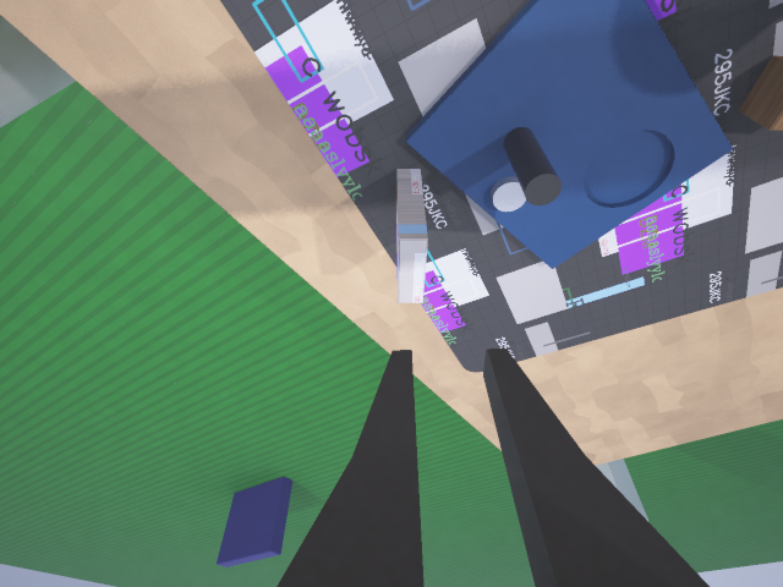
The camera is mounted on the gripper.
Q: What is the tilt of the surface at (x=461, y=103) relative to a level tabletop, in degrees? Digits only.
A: 0
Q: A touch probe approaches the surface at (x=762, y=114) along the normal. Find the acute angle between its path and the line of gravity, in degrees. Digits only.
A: 90
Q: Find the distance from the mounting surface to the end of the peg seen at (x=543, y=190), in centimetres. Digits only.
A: 5.4
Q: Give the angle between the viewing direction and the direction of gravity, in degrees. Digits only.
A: 44
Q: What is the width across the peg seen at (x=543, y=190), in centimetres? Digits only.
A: 1.7
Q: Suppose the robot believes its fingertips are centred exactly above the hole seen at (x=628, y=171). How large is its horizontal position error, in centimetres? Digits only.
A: 12.7
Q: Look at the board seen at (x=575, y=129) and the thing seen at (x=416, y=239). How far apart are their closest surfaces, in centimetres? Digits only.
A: 0.9
